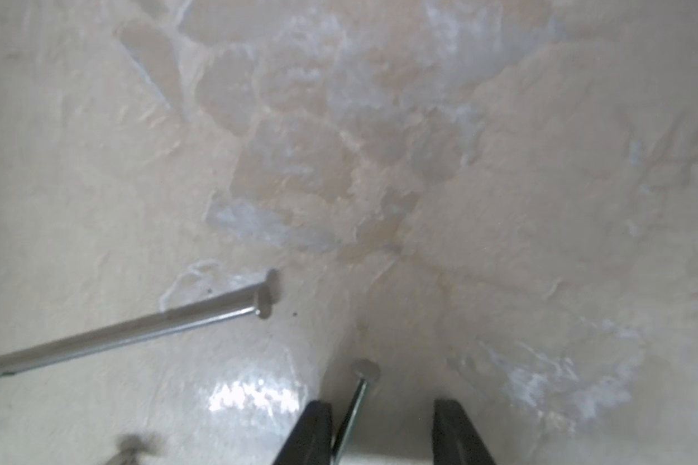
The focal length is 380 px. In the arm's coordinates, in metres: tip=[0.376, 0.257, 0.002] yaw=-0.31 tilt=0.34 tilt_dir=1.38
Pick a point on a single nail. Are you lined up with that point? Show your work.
Single nail: at (358, 397)
Going straight down, the gripper lands at: (383, 417)
Error right in the image ≈ -0.006 m
Error up in the image ≈ 0.005 m
Image right, in the arm's axes = (cos(yaw), sin(yaw)) = (cos(-0.31), sin(-0.31)) = (0.952, -0.305)
Image up, in the arm's axes = (-sin(yaw), cos(yaw)) = (0.305, 0.952)
Move = error right × image right + error up × image up = -0.006 × (0.952, -0.305) + 0.005 × (0.305, 0.952) = (-0.004, 0.007) m
Goal = tip + move = (0.376, 0.257) + (-0.004, 0.007) = (0.372, 0.264) m
Length of the move = √((-0.004)² + 0.007²) = 0.008 m
Lined up (within 0.02 m)? 0.008 < 0.02, so yes
